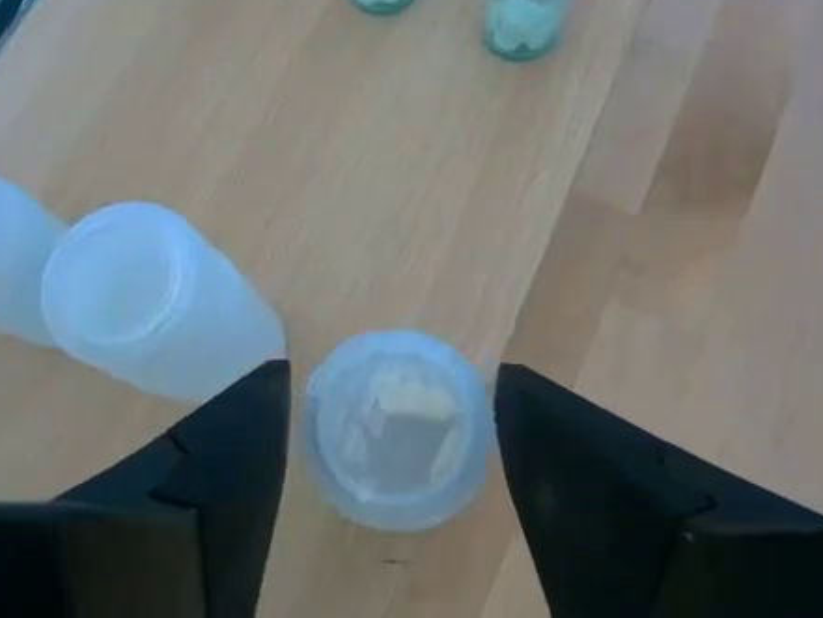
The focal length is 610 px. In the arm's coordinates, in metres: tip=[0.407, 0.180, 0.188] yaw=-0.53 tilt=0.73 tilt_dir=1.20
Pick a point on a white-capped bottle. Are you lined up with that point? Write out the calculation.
White-capped bottle: pixel (390, 424)
Where the gripper would land if it went straight down: (397, 393)
Gap right in the picture ≈ 0.000 m
Gap up in the picture ≈ -0.008 m
Picture right, in the arm's axes = (cos(yaw), sin(yaw)) = (cos(-0.53), sin(-0.53)) = (0.863, -0.506)
Picture up, in the arm's axes = (-sin(yaw), cos(yaw)) = (0.506, 0.863)
Move = gap right × picture right + gap up × picture up = 0.000 × (0.863, -0.506) + (-0.008) × (0.506, 0.863) = (-0.004, -0.007) m
Target = tip + move = (0.407, 0.180) + (-0.004, -0.007) = (0.403, 0.173) m
Distance to move = √((-0.004)² + (-0.007)²) = 0.008 m
Lined up (within 0.02 m)? 0.008 < 0.02, so yes
